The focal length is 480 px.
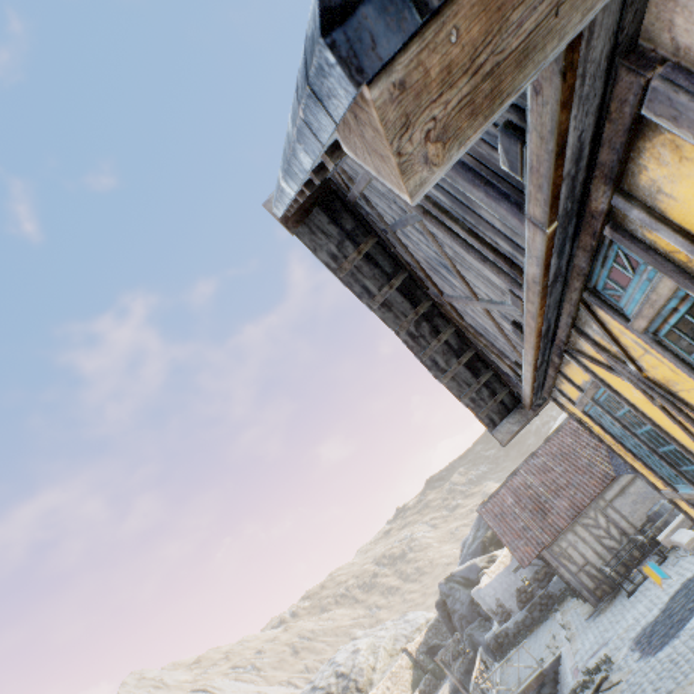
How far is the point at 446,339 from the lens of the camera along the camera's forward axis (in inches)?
244

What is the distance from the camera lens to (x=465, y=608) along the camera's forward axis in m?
32.0

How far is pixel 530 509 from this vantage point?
20094mm

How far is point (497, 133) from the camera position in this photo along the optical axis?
1938 millimetres

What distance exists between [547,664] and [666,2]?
847 inches

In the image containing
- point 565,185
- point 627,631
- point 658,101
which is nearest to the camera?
point 658,101

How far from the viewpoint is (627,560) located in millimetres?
17299

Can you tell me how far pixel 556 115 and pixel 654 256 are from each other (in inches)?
39.6

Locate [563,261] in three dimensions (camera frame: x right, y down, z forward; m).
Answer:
(1.19, -0.46, 2.57)

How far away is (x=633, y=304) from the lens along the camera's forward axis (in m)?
2.63

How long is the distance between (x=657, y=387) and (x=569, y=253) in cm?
138

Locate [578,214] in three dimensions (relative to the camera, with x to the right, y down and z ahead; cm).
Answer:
(109, -61, 221)

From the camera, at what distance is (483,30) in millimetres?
912

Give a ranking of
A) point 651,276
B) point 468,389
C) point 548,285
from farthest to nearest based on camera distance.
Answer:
point 468,389
point 548,285
point 651,276

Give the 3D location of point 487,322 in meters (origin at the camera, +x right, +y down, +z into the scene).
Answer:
(1.40, -0.22, 4.67)

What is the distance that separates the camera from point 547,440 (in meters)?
22.2

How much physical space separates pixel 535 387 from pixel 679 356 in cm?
278

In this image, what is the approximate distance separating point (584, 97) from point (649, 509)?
68.1ft

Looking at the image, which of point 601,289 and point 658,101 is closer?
point 658,101

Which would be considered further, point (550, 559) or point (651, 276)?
point (550, 559)

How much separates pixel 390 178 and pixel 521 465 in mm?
23582

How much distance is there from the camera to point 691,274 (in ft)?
6.59
